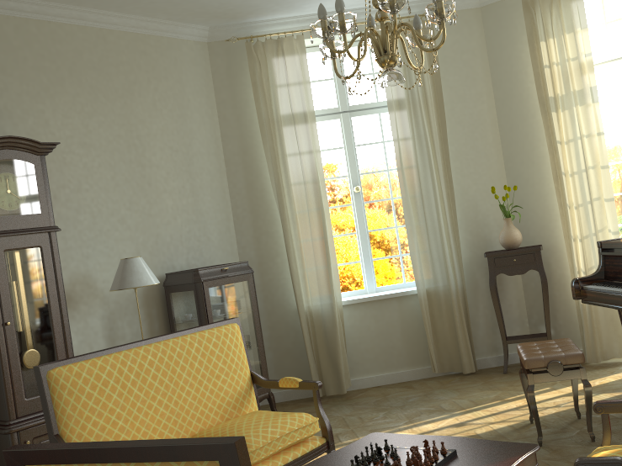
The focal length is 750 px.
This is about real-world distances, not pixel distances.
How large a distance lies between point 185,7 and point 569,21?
336 centimetres

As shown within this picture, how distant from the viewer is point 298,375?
23.3ft

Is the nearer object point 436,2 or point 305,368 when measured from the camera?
point 436,2

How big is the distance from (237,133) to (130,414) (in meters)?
3.84

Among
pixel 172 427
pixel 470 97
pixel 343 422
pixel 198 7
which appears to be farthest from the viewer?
pixel 470 97

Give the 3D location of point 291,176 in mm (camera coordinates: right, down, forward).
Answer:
(-181, -532, 6993)

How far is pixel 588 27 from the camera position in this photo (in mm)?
6956

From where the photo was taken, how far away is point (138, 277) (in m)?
5.53

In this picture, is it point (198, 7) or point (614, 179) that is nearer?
point (198, 7)

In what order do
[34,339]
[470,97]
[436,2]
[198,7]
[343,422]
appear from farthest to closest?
[470,97] > [198,7] > [343,422] > [34,339] > [436,2]

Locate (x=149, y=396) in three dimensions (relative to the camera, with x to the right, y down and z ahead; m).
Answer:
(-0.84, 0.85, 3.87)

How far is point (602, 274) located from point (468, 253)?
1833mm

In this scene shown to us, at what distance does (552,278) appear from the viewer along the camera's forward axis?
7.08 metres

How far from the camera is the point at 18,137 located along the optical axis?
4.95 metres

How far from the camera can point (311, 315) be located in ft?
23.0

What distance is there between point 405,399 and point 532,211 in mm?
2221

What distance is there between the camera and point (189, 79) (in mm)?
6896

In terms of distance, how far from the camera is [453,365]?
7.10 m

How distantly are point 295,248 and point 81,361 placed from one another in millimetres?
3501

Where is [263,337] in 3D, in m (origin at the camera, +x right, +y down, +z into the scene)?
(-0.45, 1.00, 7.10)

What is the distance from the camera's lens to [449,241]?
7044 millimetres

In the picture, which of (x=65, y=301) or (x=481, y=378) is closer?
(x=65, y=301)

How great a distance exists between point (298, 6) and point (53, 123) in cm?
245
